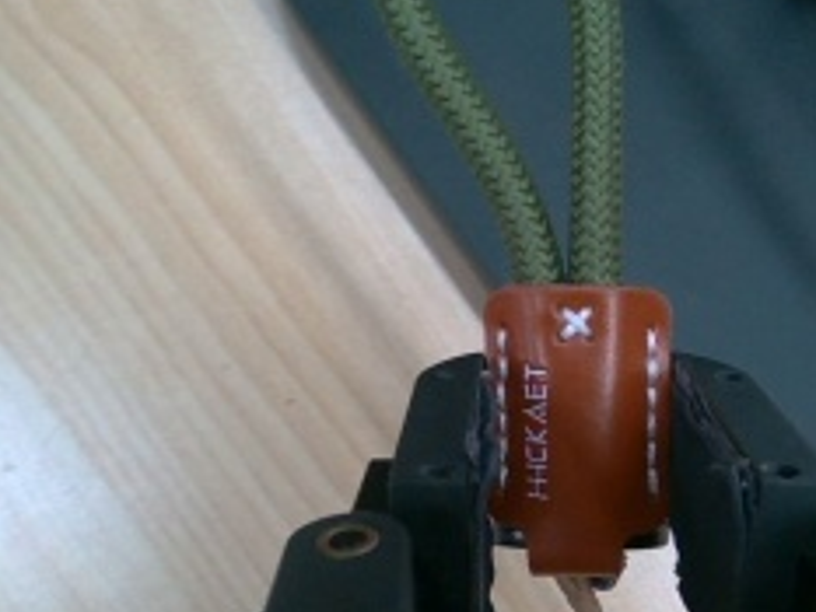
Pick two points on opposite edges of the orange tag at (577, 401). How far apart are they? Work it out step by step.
Actual size ≈ 3.6 cm
Edge pixels: (577, 288), (577, 575)
Size in the image = 575 - 288 = 287 px
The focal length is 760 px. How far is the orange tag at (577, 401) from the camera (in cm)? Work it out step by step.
Depth = focal length * actual size / size in the image = 760 * 3.6 / 287 = 9.5 cm
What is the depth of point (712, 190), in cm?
23.9
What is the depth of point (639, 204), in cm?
23.8
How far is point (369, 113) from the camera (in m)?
0.238
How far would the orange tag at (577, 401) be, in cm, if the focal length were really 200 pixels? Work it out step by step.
Depth = focal length * actual size / size in the image = 200 * 3.6 / 287 = 2.5 cm
